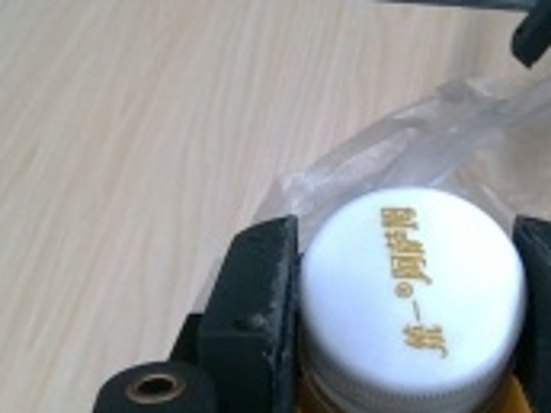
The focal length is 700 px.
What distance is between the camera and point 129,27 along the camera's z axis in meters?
0.570

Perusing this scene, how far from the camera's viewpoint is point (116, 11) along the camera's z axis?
58.2 centimetres

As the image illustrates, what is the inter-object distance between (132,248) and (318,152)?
0.451 ft

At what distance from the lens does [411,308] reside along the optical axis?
0.088 meters

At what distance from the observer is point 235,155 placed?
486 mm

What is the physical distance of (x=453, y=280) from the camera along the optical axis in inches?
3.54

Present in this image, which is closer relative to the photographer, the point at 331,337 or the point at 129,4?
the point at 331,337

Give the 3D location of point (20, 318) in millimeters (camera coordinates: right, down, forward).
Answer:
(-158, 71, 451)

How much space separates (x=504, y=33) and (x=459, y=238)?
44.5 cm

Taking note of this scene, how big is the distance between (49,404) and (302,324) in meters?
0.368

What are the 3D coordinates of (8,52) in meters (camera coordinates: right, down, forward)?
(-0.211, -0.122, 0.582)

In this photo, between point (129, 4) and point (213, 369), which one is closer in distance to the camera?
point (213, 369)

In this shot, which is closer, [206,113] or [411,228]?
[411,228]

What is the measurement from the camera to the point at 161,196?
0.478 meters

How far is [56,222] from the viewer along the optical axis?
0.485 meters

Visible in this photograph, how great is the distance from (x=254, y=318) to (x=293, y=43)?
1.546 ft

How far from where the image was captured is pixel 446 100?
0.421m

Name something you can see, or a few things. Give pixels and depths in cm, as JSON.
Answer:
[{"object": "white cap", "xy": [405, 280], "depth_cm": 9.0}]
